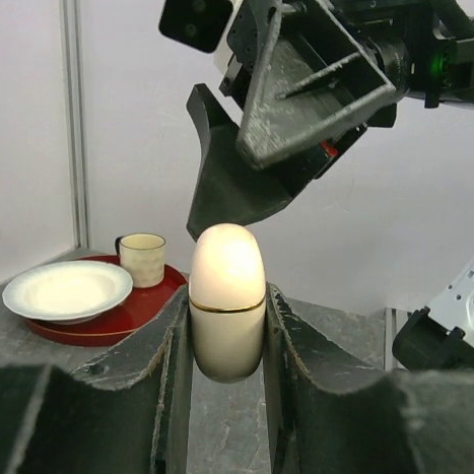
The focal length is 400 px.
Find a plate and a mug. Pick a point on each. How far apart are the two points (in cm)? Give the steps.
Plate: pixel (61, 293), depth: about 70.6 cm
Mug: pixel (140, 251), depth: about 74.2 cm
Offset across the image: about 15.4 cm
Depth offset = 74.2 - 70.6 = 3.6 cm
Distance = sqrt(offset across the image^2 + depth offset^2) = sqrt(15.4^2 + 3.6^2) = 15.8 cm
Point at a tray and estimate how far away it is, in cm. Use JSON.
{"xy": [109, 329], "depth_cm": 64.2}
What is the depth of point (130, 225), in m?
0.935
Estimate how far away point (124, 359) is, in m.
0.082
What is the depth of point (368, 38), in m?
0.259
